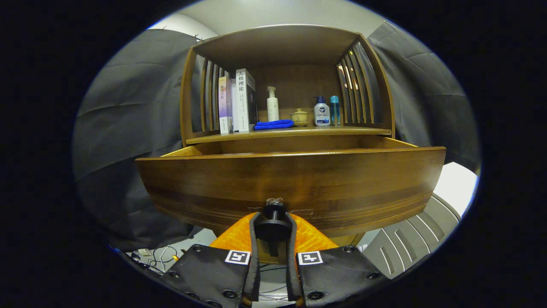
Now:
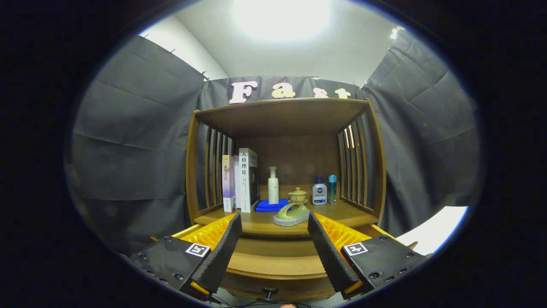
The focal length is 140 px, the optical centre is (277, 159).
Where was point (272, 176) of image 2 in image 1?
[271, 96]
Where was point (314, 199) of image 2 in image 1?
[317, 119]
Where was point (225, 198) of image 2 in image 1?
[222, 118]
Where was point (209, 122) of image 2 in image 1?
[206, 53]
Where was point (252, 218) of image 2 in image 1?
[251, 132]
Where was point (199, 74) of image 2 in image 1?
[191, 37]
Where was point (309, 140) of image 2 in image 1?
[307, 69]
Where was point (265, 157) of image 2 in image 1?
[263, 84]
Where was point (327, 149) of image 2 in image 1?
[327, 78]
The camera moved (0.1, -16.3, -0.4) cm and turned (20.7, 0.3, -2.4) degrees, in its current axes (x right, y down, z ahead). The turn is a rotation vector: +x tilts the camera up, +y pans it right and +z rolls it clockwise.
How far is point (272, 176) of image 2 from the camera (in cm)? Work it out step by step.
Same point in image 1: (271, 96)
Lens distortion: too large to triangulate
Estimated depth ≈ 57.9 cm
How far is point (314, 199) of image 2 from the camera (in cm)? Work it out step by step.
Same point in image 1: (317, 119)
Lens distortion: too large to triangulate
Estimated depth ≈ 54.4 cm
